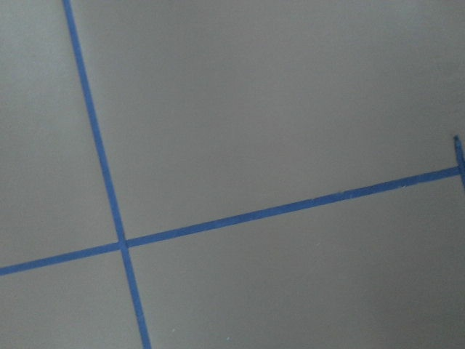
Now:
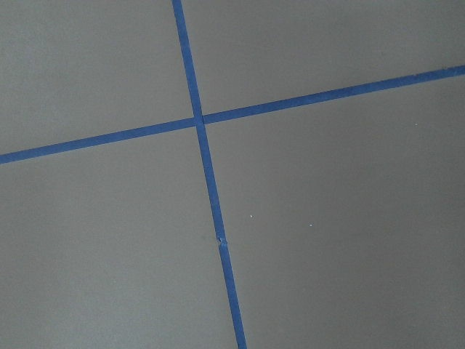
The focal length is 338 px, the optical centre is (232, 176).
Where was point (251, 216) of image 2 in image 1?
[173, 330]
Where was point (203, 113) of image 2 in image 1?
[127, 238]
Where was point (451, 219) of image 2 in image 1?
[358, 332]
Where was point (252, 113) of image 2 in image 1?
[170, 236]
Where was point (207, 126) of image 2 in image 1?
[130, 249]
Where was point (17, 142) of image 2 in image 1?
out of view
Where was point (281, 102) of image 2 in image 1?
[195, 226]
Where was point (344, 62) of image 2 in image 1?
[249, 189]
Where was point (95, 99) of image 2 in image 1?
[35, 227]
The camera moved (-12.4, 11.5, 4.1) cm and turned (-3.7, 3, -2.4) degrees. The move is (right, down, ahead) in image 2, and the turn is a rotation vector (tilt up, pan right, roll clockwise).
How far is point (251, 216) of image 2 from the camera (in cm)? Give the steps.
Same point in image 1: (173, 330)
Lens distortion: small
With the camera's turn undone = (173, 330) rotated by (3.7, -3, 2.4) degrees = (151, 303)
Shift in x = 151 - 251 = -100 px
Pixels from centre = 151 - 232 = -81 px
Depth = (focal length × move right - pixels from centre × move ahead) / shift = (338 × (-12.4) - (-81) × 4.1) / (-100) = (-4191.2 - (-332.1)) / (-100) = -3859.1 / (-100) = 38.6 cm
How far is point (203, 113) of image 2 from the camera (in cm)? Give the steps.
Same point in image 1: (127, 238)
Lens distortion: small
With the camera's turn undone = (127, 238) rotated by (3.7, -3, 2.4) degrees = (106, 212)
Shift in y = 212 - 113 = 99 px
Pixels from centre = 212 - 176 = 36 px
Depth = (focal length × move down - pixels from centre × move ahead) / shift = (338 × 11.5 - 36 × 4.1) / 99 = (3887 - 147.6) / 99 = 3739.4 / 99 = 37.8 cm
